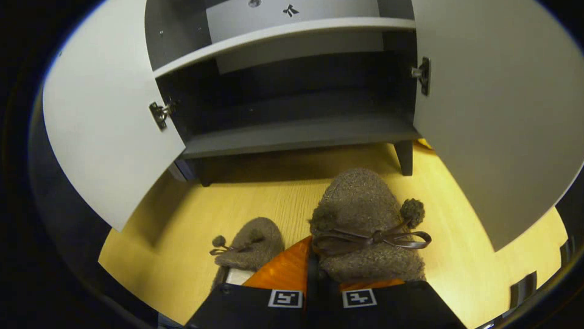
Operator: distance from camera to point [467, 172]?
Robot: 0.148 meters.
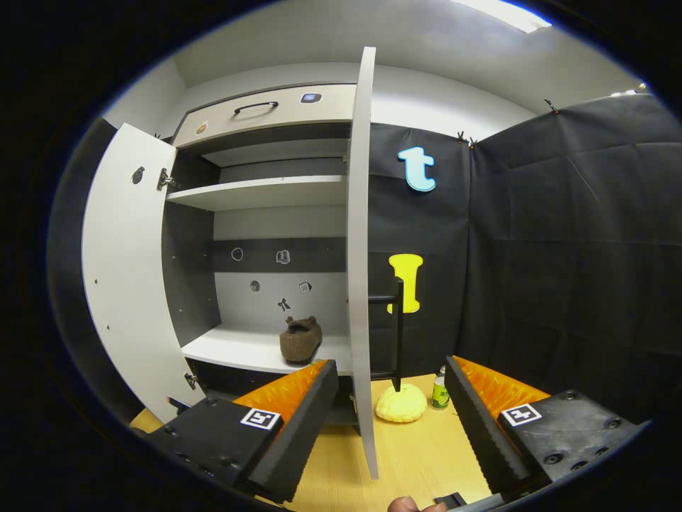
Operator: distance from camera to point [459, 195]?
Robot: 1.095 meters.
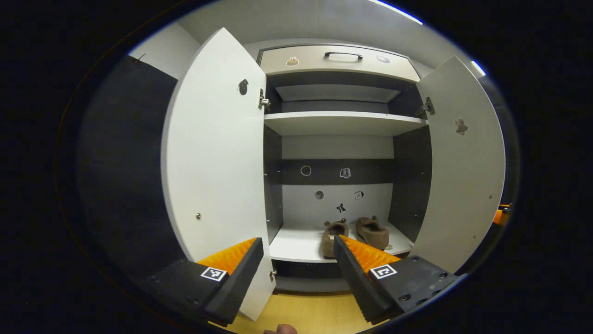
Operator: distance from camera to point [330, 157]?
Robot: 0.601 meters.
